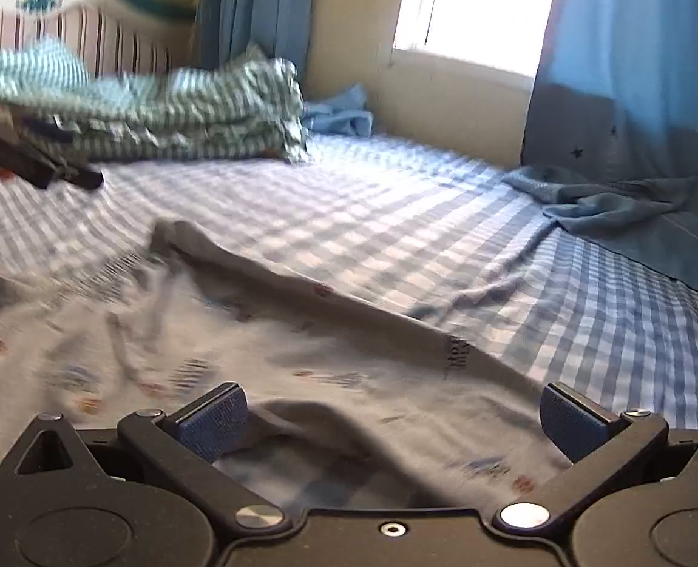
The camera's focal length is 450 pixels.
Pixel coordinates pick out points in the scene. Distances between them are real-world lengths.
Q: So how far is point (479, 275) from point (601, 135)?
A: Point (479, 275) and point (601, 135) are 81.3 cm apart.
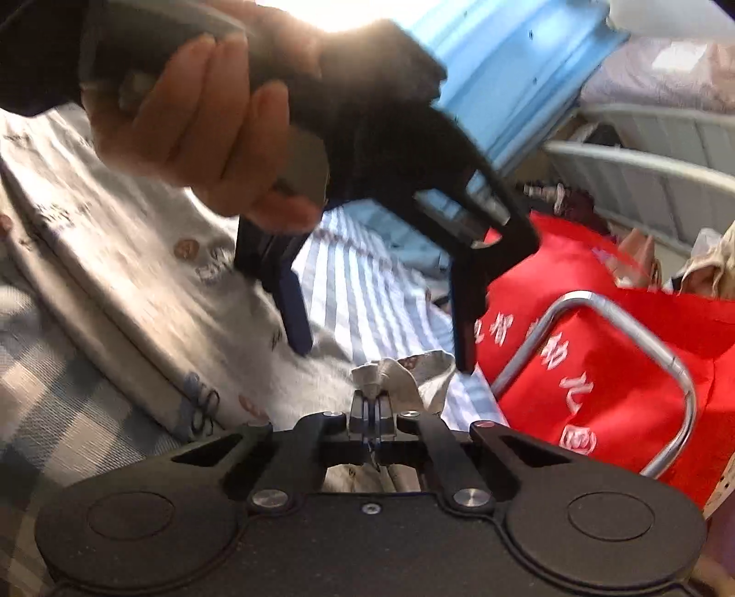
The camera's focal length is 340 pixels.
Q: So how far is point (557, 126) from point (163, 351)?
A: Point (557, 126) and point (163, 351) are 176.6 cm apart.
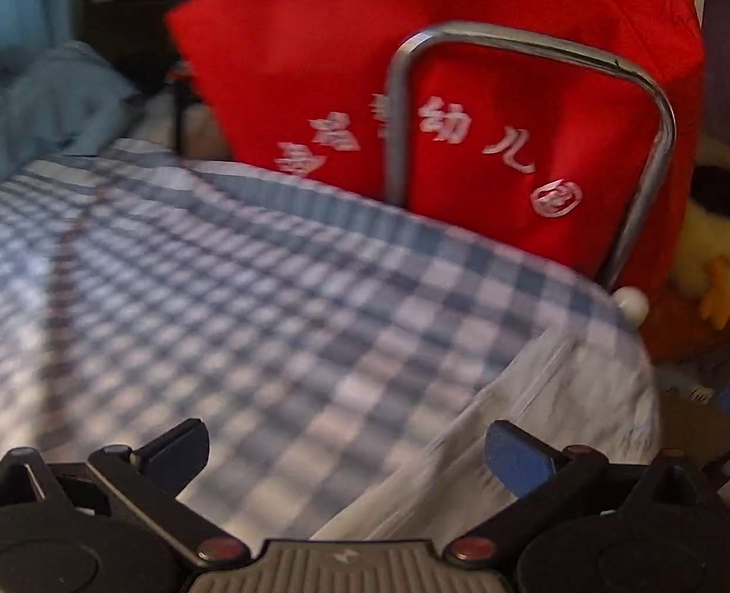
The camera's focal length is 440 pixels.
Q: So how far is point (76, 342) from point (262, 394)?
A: Point (76, 342) and point (262, 394) are 16.1 cm apart.
